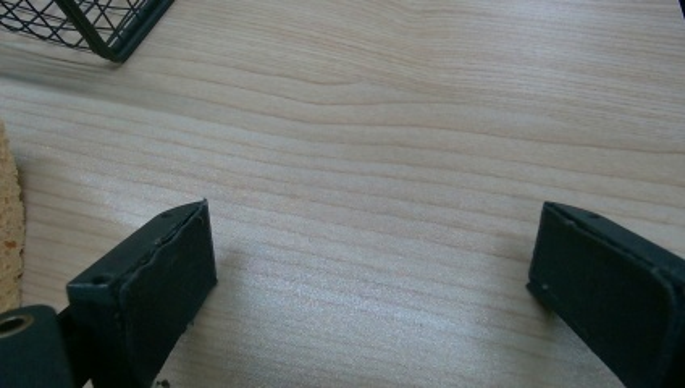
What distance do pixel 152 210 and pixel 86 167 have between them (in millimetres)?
30

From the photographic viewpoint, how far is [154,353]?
0.065 m

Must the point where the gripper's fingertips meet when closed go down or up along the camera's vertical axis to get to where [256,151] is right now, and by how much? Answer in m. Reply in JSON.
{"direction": "up", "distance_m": 0.023}

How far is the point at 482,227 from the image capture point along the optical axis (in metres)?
0.105

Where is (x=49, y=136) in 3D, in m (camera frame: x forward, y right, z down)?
(0.120, -0.101, -0.020)

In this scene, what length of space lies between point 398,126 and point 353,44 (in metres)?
0.044

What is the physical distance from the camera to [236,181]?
11.2 cm

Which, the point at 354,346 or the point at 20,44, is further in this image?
the point at 20,44

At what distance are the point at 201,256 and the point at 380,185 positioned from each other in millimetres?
57

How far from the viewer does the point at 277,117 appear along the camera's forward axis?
0.124 meters

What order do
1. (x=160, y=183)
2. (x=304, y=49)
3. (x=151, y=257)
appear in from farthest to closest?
1. (x=304, y=49)
2. (x=160, y=183)
3. (x=151, y=257)

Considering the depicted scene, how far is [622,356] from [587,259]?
1.8cm

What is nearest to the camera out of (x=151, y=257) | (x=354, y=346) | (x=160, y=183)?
(x=151, y=257)

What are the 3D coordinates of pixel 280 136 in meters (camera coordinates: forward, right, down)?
(0.120, -0.021, -0.020)

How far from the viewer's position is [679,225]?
0.347 ft

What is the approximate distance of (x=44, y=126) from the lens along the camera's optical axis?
0.401ft

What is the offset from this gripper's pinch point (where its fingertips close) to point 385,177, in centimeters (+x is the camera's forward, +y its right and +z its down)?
(0.1, 0.5, -1.4)

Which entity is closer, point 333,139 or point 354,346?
point 354,346

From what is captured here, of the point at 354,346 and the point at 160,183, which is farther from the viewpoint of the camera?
the point at 160,183

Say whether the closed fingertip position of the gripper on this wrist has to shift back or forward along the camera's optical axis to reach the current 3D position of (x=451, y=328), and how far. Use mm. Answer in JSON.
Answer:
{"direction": "back", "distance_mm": 20}

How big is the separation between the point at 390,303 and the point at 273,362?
3.4cm

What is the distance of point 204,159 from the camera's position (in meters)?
0.116

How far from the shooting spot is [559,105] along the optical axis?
12.6cm

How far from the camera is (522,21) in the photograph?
0.482ft

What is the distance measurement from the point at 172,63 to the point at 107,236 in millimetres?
71

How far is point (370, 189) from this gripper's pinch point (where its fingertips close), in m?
0.010

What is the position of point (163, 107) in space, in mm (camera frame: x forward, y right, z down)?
(126, -64, -32)
